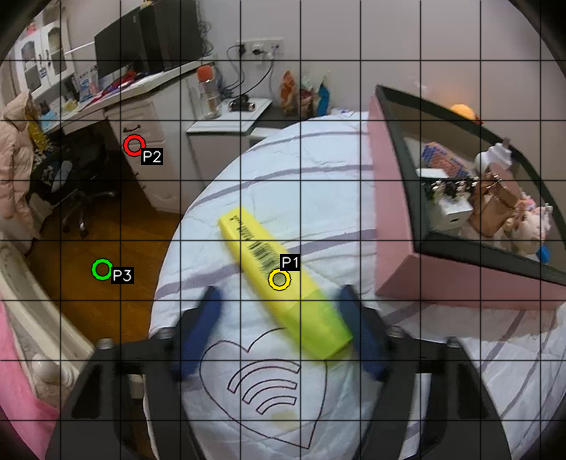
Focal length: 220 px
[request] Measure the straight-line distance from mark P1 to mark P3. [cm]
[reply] approx. 129.9 cm
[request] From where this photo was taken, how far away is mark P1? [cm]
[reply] approx. 10.7 cm
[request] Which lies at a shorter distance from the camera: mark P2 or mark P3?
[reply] mark P2
